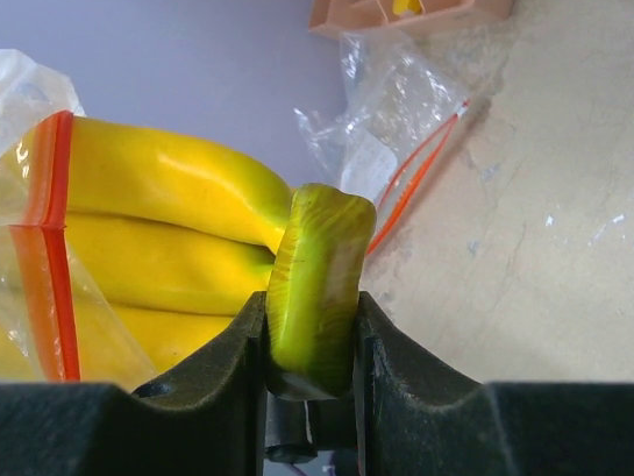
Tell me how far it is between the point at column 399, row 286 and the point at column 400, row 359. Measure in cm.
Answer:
Approximately 45.4 centimeters.
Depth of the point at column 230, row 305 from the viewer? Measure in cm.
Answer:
Approximately 16.4 centimeters.
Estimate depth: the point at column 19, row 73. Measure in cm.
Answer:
Approximately 17.2 centimeters.
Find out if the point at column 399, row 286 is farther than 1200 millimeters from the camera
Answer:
Nope.
